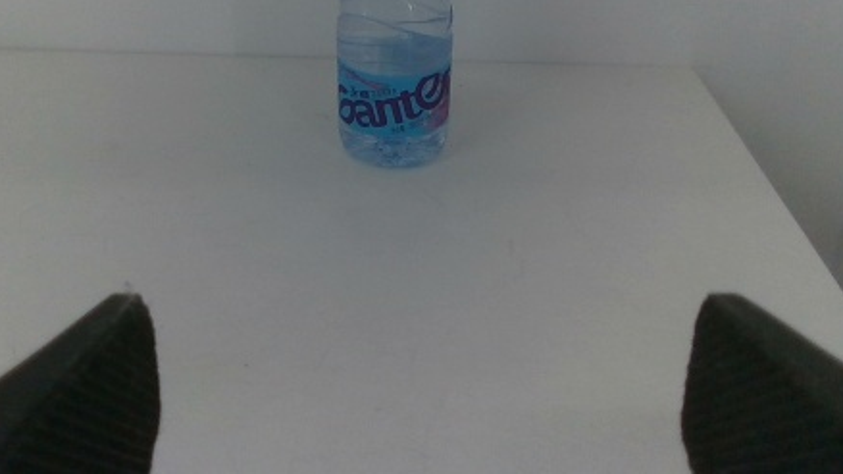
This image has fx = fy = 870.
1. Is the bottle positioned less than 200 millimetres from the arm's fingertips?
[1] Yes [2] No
2
